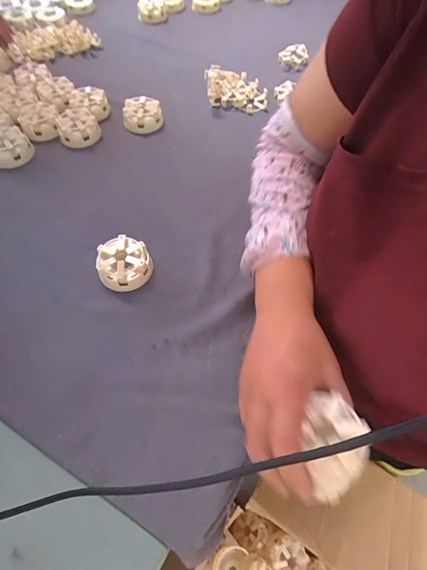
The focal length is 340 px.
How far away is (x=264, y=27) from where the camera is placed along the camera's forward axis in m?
0.853

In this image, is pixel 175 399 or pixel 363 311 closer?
pixel 363 311

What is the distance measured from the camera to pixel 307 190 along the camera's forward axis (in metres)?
0.367

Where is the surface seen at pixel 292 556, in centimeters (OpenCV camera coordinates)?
(12.9, 44.5, 55.4)

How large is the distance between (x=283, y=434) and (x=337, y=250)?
16.5 cm

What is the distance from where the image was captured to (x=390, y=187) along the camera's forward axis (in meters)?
0.268

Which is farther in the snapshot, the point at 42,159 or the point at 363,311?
the point at 42,159

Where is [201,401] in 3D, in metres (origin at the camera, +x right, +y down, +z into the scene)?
(-0.012, 0.119, 0.345)

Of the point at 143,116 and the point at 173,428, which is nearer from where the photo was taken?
the point at 173,428

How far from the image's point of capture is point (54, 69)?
73.1cm

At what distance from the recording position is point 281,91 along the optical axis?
62.2cm

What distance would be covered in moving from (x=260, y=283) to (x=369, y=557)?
1.633 feet

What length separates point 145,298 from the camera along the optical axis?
1.361 feet

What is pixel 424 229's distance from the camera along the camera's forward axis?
0.817 feet

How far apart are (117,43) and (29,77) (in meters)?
0.241

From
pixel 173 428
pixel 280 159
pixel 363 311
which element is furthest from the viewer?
pixel 280 159

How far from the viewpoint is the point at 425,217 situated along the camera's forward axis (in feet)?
0.814

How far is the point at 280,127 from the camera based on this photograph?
381 millimetres

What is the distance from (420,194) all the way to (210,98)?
18.42 inches

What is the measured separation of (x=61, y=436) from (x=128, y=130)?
0.485 m

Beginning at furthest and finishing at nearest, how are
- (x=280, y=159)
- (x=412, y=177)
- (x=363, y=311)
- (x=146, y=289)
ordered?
(x=146, y=289) > (x=280, y=159) > (x=363, y=311) > (x=412, y=177)

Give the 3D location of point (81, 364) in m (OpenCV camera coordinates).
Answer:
(-0.143, 0.086, 0.366)

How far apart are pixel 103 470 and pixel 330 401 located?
217mm
